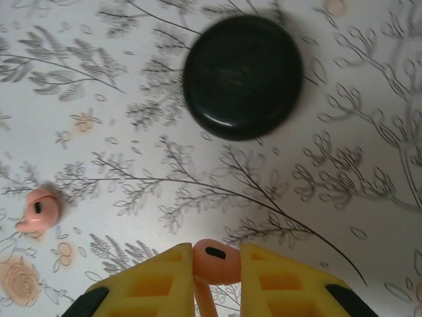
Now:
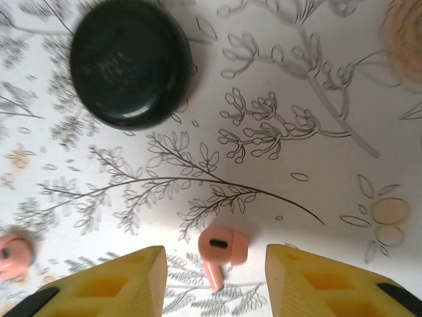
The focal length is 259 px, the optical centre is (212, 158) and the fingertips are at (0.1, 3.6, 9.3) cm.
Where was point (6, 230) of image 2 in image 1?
[42, 185]
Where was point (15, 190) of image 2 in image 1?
[67, 150]
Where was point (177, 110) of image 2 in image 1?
[264, 134]
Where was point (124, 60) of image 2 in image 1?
[248, 75]
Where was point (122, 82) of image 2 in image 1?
[238, 93]
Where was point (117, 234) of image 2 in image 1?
[154, 226]
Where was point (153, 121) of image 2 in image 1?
[239, 136]
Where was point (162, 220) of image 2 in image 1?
[206, 228]
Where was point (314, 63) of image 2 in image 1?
[409, 136]
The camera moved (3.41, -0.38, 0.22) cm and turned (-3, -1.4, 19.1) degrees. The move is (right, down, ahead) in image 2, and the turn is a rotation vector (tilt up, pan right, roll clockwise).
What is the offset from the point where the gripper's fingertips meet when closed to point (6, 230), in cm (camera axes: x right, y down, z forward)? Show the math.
Same point in image 1: (42, 185)
Lens distortion: small
With the camera's turn undone = (42, 185) rotated by (3, 1.4, -19.1) degrees = (68, 223)
Parallax in x = 68 - 6 = 62 px
Pixels from centre = 68 - 212 = -144 px
Depth = (focal length · move right - pixels from centre · move ahead) / parallax = (259 · 3.41 - (-144) · 0.22) / 62 = (883.19 - (-31.68)) / 62 = 914.87 / 62 = 14.8 cm
Right of the camera ≈ -12.0 cm
Down from the camera ≈ 4.2 cm
Offset = (right, down, depth) - fingertips = (-12.0, 4.2, 14.8) - (0.1, 3.6, 9.3) = (-12.1, 0.6, 5.5) cm
Is that point where the fingertips would close? no
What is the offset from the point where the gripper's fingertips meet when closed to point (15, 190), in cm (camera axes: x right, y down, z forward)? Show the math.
Same point in image 1: (67, 150)
Lens distortion: small
With the camera's turn undone = (67, 150) rotated by (3, 1.4, -19.1) degrees = (78, 183)
Parallax in x = 78 - 15 = 63 px
Pixels from centre = 78 - 212 = -134 px
Depth = (focal length · move right - pixels from centre · move ahead) / parallax = (259 · 3.41 - (-134) · 0.22) / 63 = (883.19 - (-29.48)) / 63 = 912.67 / 63 = 14.5 cm
Right of the camera ≈ -11.3 cm
Down from the camera ≈ 1.8 cm
Offset = (right, down, depth) - fingertips = (-11.3, 1.8, 14.5) - (0.1, 3.6, 9.3) = (-11.4, -1.8, 5.2) cm
Is that point where the fingertips would close? no
